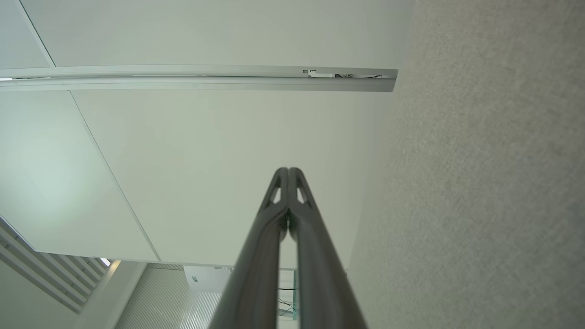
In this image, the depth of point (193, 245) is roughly 1.128 m.
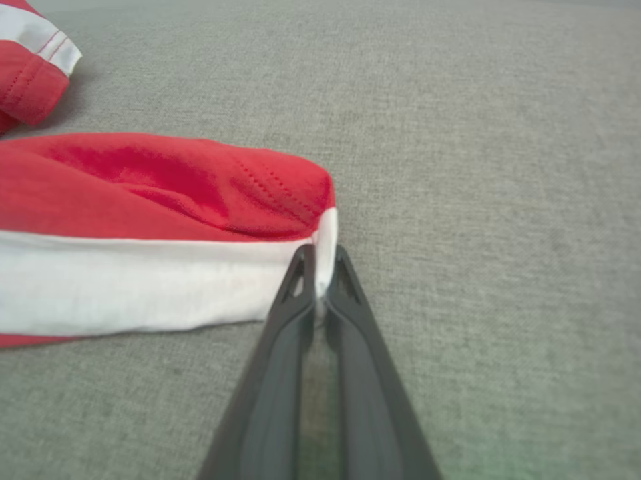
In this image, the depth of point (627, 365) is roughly 0.081 m.
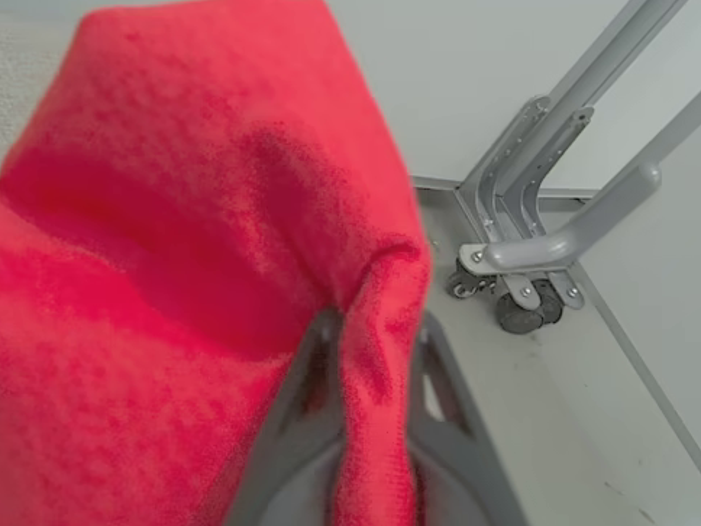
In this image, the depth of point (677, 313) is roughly 0.752 m.
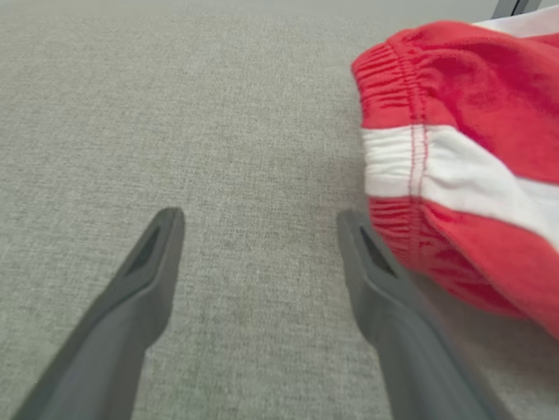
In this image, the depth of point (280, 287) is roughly 0.148 m.
